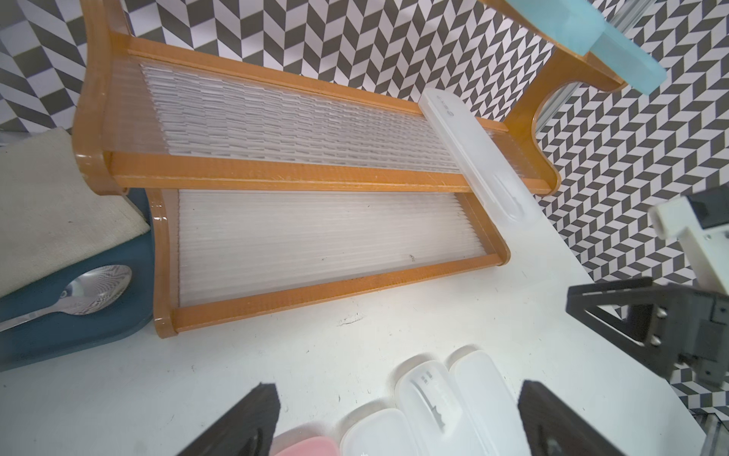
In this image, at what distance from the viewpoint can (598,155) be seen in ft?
2.037

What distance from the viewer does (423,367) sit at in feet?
1.050

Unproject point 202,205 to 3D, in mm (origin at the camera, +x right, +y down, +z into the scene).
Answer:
(-223, -42, 312)

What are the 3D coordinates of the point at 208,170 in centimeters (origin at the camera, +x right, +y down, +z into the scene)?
(-11.7, -4.5, 17.0)

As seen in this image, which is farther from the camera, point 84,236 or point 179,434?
point 84,236

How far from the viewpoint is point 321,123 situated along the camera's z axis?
25.3 cm

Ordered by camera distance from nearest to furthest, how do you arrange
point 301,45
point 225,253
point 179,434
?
1. point 179,434
2. point 225,253
3. point 301,45

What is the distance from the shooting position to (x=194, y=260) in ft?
0.919

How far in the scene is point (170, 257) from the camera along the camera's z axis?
0.801ft

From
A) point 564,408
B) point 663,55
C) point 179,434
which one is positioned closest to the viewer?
point 564,408

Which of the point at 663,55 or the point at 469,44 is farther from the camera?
the point at 663,55

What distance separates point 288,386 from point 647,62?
453mm

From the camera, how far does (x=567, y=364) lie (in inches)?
16.93

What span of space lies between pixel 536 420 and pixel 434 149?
0.936 ft

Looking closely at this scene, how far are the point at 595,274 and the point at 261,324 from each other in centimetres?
78.3

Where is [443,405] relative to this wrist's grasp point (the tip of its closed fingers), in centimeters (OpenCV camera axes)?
(7.0, 13.3, 21.3)

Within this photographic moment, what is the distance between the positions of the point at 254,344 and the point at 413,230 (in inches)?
11.01

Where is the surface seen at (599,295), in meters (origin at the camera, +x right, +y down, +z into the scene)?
(0.191, 0.044, 0.228)

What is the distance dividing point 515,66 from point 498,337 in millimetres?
512

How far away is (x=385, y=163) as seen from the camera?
0.263 metres

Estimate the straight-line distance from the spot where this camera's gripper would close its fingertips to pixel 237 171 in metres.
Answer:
0.164

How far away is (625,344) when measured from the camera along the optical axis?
213 mm

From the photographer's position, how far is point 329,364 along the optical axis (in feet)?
0.944

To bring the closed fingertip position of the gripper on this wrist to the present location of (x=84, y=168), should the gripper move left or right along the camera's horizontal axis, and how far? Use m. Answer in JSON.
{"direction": "left", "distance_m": 0.163}

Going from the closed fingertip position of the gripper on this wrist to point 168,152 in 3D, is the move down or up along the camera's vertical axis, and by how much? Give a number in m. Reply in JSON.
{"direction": "up", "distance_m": 0.107}

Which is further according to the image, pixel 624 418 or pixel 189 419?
pixel 624 418

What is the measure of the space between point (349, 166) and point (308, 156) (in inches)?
1.42
